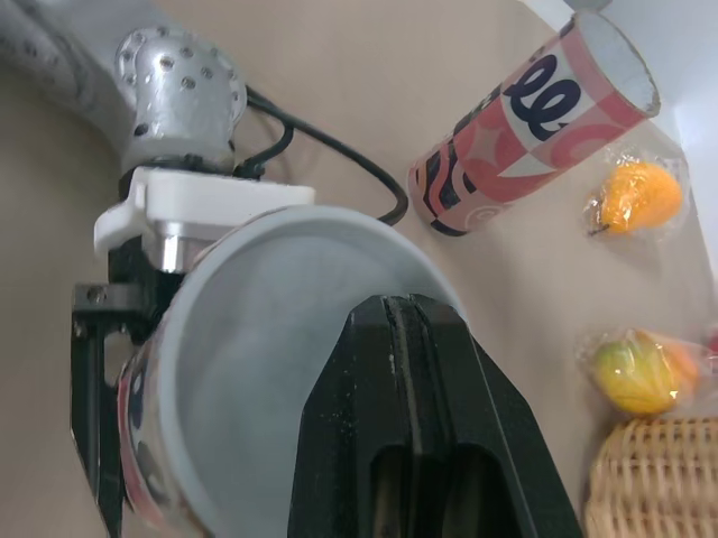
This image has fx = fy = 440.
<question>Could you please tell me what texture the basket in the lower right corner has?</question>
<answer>A woven texture</answer>
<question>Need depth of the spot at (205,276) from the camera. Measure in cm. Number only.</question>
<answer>8.2</answer>
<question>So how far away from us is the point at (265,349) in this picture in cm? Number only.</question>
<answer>9.9</answer>
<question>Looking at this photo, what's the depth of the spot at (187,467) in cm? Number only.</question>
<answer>7.4</answer>
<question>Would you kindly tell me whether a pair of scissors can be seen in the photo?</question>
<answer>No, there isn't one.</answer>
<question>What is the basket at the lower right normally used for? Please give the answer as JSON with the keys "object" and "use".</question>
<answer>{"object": "basket", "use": "holding or carrying items"}</answer>
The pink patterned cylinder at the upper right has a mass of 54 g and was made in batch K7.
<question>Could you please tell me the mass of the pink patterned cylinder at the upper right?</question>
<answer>54 g</answer>
